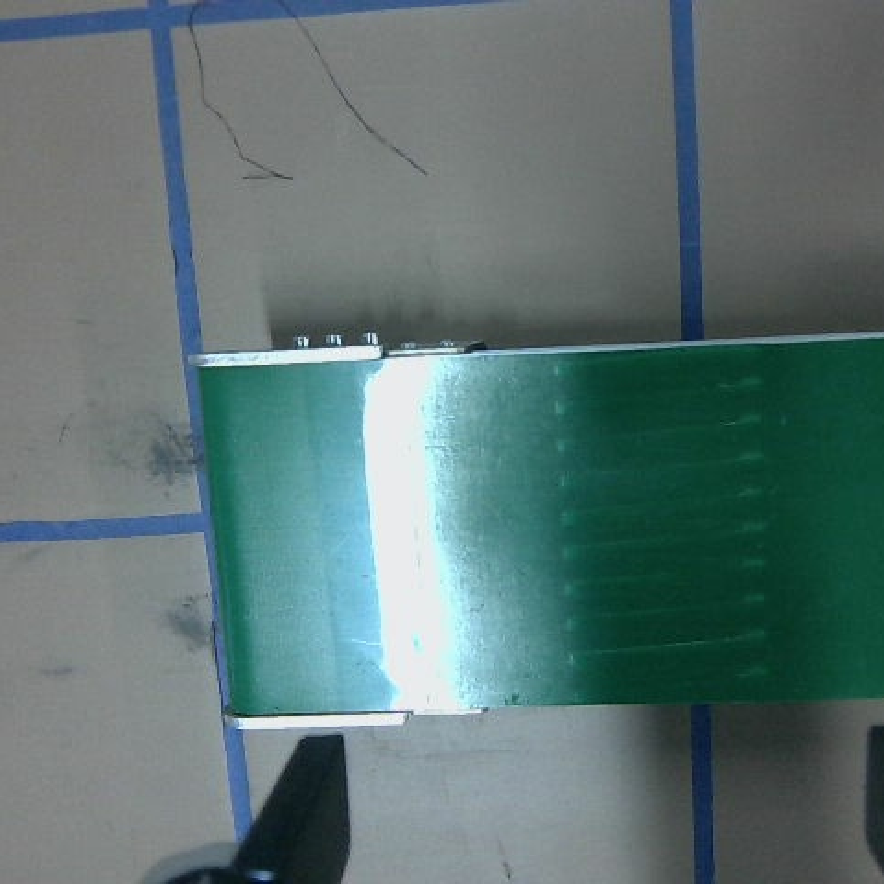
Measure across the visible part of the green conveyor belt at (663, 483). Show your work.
Actual size ≈ 14.7 cm
Edge pixels: (658, 346), (673, 700)
Size in pixels = √((673 - 658)² + (700 - 346)²) = 354 px
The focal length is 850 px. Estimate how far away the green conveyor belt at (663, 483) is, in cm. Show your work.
Distance from the camera = focal length × actual size / size in pixels = 850 × 14.7 / 354 = 35.3 cm
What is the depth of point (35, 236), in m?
0.415
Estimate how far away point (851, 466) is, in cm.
34.6
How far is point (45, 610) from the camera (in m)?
0.441
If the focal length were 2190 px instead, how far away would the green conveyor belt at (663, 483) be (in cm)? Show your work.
Distance from the camera = focal length × actual size / size in pixels = 2190 × 14.7 / 354 = 90.9 cm
